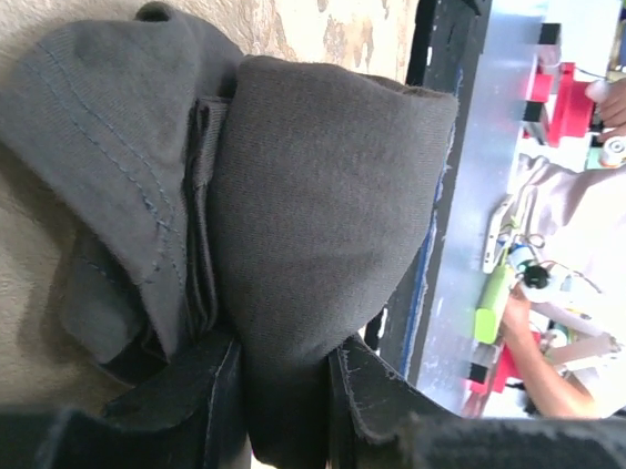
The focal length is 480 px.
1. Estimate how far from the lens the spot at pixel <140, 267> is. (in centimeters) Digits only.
8.5
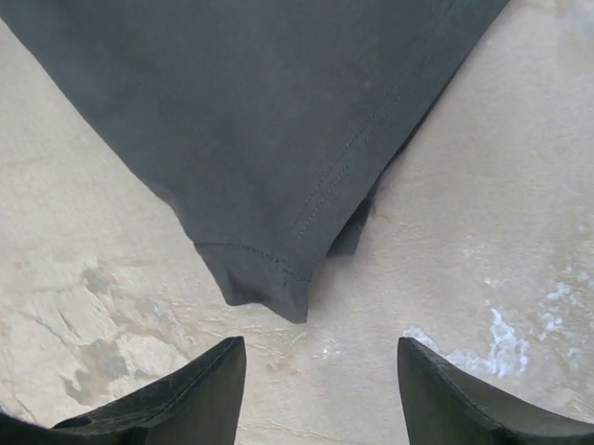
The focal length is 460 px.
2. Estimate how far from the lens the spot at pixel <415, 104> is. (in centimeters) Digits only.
18.3
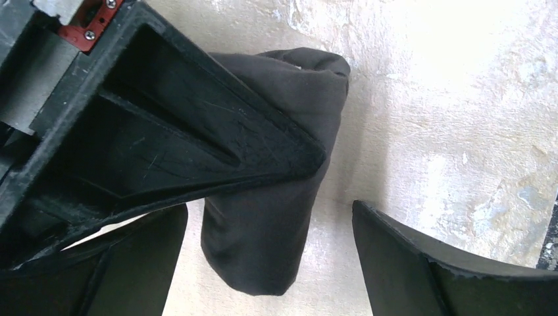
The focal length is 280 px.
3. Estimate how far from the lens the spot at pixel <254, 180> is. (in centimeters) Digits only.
10.7
